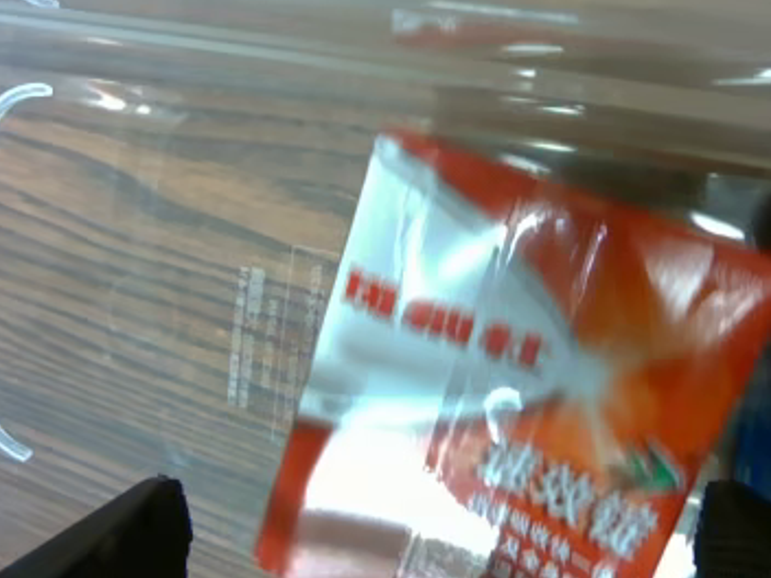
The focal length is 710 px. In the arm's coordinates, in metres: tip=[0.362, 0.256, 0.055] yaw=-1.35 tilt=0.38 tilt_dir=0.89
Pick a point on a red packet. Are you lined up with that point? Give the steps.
Red packet: pixel (548, 329)
Spot straight below the gripper: (462, 458)
Error right in the image ≈ 0.013 m
Error up in the image ≈ 0.022 m
Image right, in the arm's axes = (cos(yaw), sin(yaw)) = (cos(-1.35), sin(-1.35)) = (0.219, -0.976)
Image up, in the arm's axes = (-sin(yaw), cos(yaw)) = (0.976, 0.219)
Move = error right · image right + error up · image up = 0.013 · (0.219, -0.976) + 0.022 · (0.976, 0.219) = (0.024, -0.008) m
Target = tip + move = (0.362, 0.256) + (0.024, -0.008) = (0.386, 0.248) m
Length of the move = √(0.024² + (-0.008)²) = 0.025 m
Lined up (within 0.02 m)? 0.025 ≥ 0.02, so no
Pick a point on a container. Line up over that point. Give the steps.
Container: pixel (71, 90)
Spot straight below the gripper: (462, 458)
Error right in the image ≈ -0.109 m
Error up in the image ≈ 0.066 m
Image right, in the arm's axes = (cos(yaw), sin(yaw)) = (cos(-1.35), sin(-1.35)) = (0.219, -0.976)
Image up, in the arm's axes = (-sin(yaw), cos(yaw)) = (0.976, 0.219)
Move = error right · image right + error up · image up = -0.109 · (0.219, -0.976) + 0.066 · (0.976, 0.219) = (0.041, 0.121) m
Target = tip + move = (0.362, 0.256) + (0.041, 0.121) = (0.403, 0.377) m
Length of the move = √(0.041² + 0.121²) = 0.128 m
Lined up before the move (within 0.02 m)? 0.128 ≥ 0.02, so no
